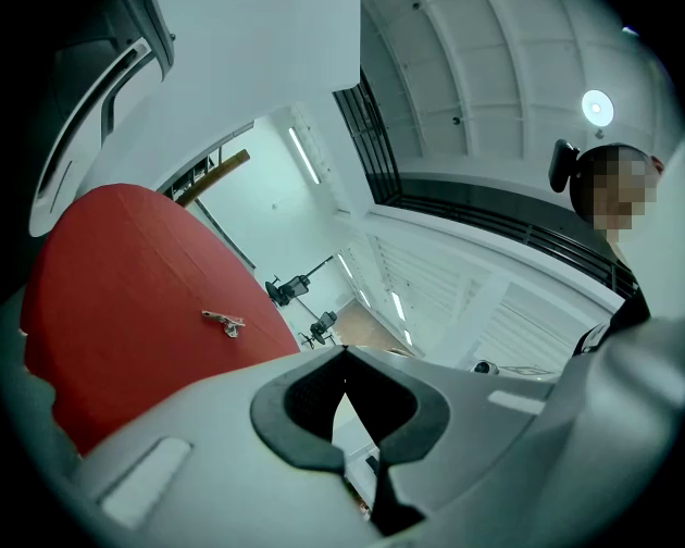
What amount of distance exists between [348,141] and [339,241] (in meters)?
2.531

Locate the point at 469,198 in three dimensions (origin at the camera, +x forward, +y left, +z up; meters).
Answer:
(2.910, -2.841, 1.677)

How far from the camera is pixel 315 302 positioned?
4.973 metres

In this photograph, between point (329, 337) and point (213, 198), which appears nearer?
point (213, 198)

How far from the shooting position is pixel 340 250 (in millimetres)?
4587

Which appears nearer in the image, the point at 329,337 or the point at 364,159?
the point at 364,159

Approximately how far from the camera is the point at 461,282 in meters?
1.894

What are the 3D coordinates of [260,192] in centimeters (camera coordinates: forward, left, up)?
(283.6, 162.8, 159.1)

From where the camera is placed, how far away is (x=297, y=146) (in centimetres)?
245.8

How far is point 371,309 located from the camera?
5062 mm

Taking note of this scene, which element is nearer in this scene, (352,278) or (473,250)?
(473,250)

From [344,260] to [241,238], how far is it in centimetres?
270.4

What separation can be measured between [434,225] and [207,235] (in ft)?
7.289

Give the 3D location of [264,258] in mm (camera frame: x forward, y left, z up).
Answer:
(3585, 1801, 358)

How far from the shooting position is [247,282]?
82.2 centimetres

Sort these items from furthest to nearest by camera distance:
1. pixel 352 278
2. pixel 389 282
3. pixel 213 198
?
1. pixel 352 278
2. pixel 389 282
3. pixel 213 198

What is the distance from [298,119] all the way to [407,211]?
2660 millimetres

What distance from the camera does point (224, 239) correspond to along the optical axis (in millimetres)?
2826

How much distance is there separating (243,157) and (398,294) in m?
3.799

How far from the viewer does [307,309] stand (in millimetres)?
4841

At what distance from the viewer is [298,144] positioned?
241.0cm

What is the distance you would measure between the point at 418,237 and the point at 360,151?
2.077m

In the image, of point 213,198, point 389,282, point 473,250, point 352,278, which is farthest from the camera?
point 352,278
